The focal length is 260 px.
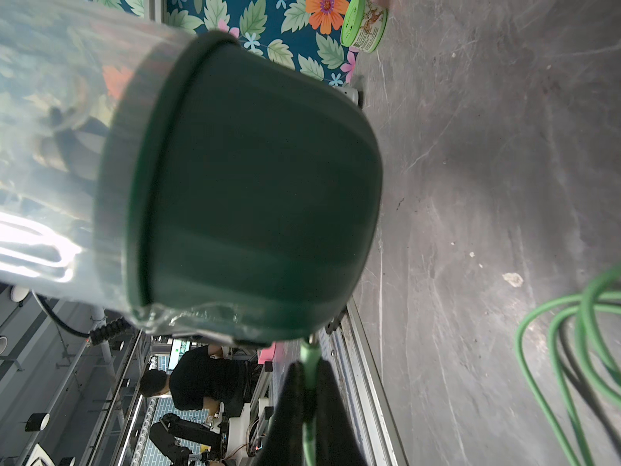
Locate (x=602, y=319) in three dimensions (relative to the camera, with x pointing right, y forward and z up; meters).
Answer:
(0.151, 0.141, -0.042)

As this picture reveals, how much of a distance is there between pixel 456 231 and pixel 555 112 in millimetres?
100

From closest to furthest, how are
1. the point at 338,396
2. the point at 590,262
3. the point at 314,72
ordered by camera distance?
the point at 338,396, the point at 590,262, the point at 314,72

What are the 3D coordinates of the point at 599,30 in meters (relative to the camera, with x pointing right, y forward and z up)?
(0.171, 0.157, 0.112)

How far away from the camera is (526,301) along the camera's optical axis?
176 millimetres

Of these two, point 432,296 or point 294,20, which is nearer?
point 432,296

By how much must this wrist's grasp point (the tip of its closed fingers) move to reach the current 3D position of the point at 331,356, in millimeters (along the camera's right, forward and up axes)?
(37, 341, -142)

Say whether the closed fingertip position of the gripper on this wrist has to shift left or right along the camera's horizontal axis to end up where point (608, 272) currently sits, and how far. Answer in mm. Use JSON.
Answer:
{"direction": "right", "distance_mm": 157}

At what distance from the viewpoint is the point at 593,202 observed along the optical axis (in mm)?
150

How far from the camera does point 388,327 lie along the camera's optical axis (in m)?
0.309

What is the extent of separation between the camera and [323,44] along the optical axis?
0.548 m

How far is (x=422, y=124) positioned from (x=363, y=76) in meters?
0.237

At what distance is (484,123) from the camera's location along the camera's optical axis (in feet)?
0.734

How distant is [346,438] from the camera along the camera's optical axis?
2.32 inches

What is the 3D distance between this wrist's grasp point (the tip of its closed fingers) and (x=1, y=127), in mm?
104

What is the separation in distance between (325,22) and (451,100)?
39.9 centimetres

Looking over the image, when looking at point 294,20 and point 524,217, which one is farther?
point 294,20

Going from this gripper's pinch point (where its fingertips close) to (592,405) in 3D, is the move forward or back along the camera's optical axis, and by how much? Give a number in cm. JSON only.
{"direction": "forward", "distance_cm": 4.5}

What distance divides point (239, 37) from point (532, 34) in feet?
1.673

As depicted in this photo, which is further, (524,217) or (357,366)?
(357,366)

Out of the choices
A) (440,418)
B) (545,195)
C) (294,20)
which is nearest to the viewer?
(545,195)

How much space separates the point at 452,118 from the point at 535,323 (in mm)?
181

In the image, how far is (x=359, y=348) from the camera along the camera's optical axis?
1.180 feet

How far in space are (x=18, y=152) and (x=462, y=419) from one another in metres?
0.280

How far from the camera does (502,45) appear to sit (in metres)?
0.217

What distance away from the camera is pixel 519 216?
18.7 cm

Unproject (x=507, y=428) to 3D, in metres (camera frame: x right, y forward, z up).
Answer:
(0.128, 0.177, -0.119)
